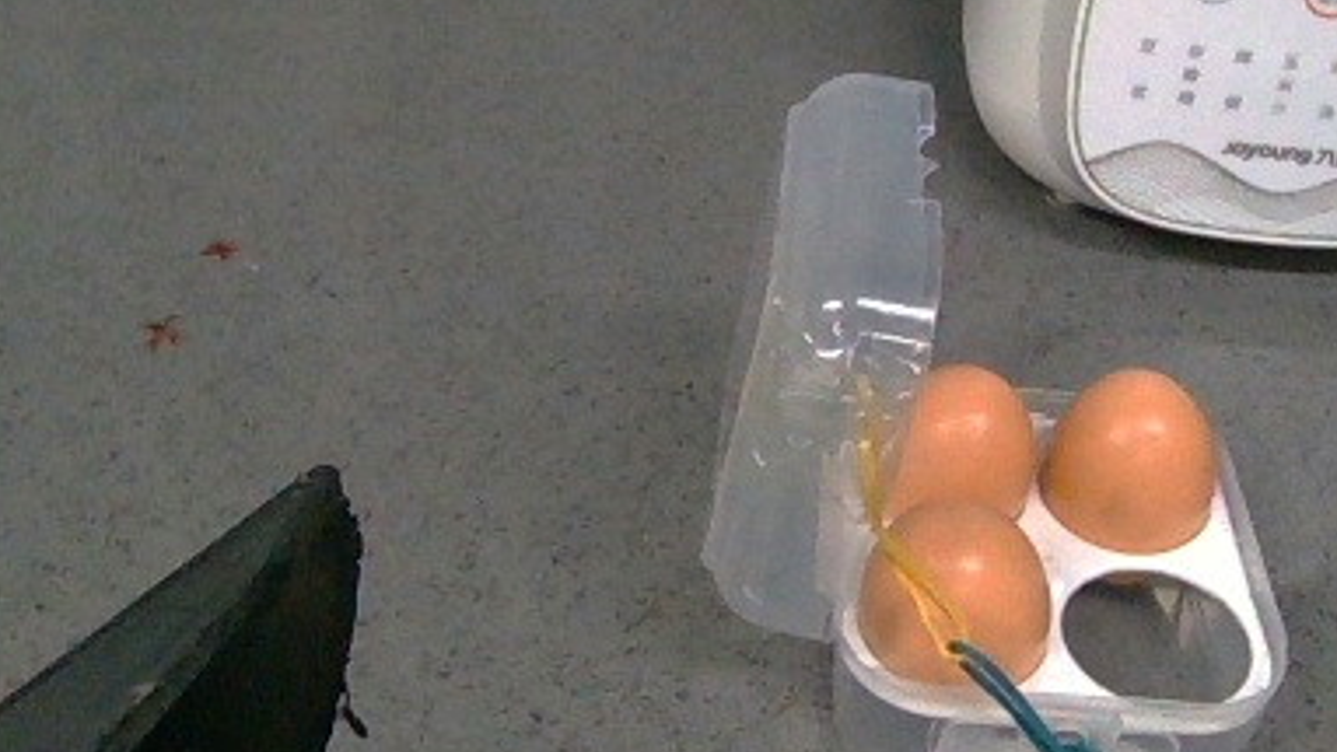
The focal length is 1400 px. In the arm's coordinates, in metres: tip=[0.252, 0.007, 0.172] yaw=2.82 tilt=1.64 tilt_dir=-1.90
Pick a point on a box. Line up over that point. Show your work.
Box: at (1223, 690)
Going straight down, the gripper lands: below the picture
Offset right in the picture ≈ 0.087 m
Offset up in the picture ≈ 0.143 m
Picture right, in the arm's axes = (cos(yaw), sin(yaw)) = (cos(2.82), sin(2.82)) = (-0.949, 0.316)
Picture up, in the arm's axes = (-sin(yaw), cos(yaw)) = (-0.316, -0.949)
Move = offset right · picture right + offset up · picture up = 0.087 · (-0.949, 0.316) + 0.143 · (-0.316, -0.949) = (-0.128, -0.108) m
Target = tip + move = (0.252, 0.007) + (-0.128, -0.108) = (0.124, -0.101) m
Distance to move = √((-0.128)² + (-0.108)²) = 0.167 m
Lined up before the move (within 0.02 m)? 0.167 ≥ 0.02, so no
